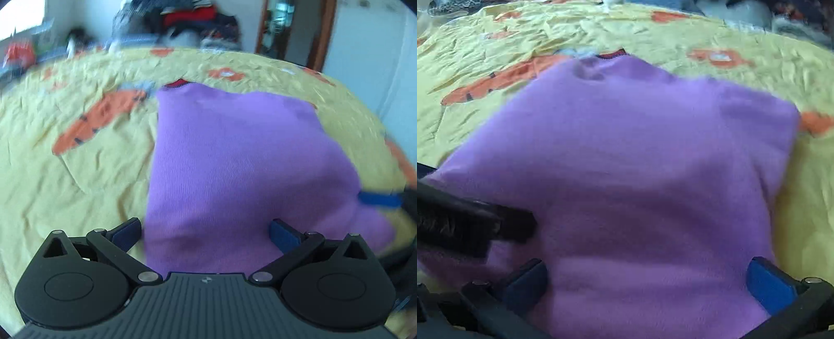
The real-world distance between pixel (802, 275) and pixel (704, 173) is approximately 8.1 cm.
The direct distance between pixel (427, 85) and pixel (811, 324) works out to 50.5 cm.
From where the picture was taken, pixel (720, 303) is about 11.8 cm away.
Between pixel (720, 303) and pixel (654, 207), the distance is 5.9 cm.
